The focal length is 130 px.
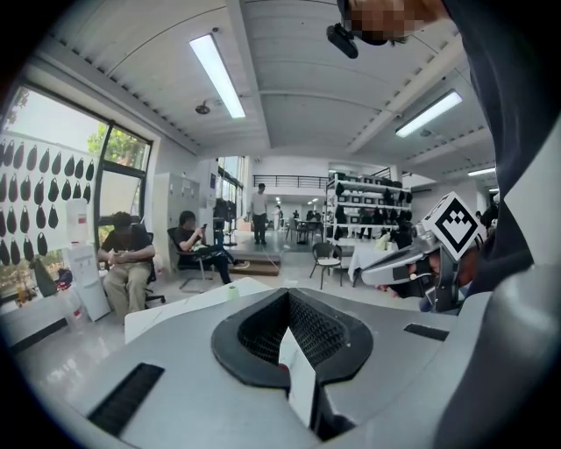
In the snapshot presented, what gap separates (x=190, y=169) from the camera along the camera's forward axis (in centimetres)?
272.0

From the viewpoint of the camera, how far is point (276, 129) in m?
2.325

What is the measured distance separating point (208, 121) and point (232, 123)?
47.0cm

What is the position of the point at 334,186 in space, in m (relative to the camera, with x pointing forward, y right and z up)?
(2.649, 1.070, 0.785)

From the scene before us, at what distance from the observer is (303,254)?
3.168 metres

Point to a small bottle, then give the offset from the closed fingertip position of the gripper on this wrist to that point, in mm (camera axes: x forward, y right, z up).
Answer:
[232,292], offset (347, -206, -215)

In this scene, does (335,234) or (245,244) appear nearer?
(335,234)

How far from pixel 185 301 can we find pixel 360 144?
3397 millimetres

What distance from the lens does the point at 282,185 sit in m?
5.137

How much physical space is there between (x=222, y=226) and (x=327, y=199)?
3.275 metres

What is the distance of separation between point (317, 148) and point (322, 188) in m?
2.386

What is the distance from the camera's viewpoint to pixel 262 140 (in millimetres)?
2743

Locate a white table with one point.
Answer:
[166,315]

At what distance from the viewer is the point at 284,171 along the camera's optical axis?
5069 millimetres

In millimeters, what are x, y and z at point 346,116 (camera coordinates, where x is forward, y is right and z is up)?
(1759, 1068, 1831)

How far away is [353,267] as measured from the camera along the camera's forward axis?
190.3 cm

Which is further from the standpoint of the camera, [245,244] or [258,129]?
[245,244]

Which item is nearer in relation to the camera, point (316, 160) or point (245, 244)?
point (245, 244)

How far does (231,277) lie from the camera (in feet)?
7.619
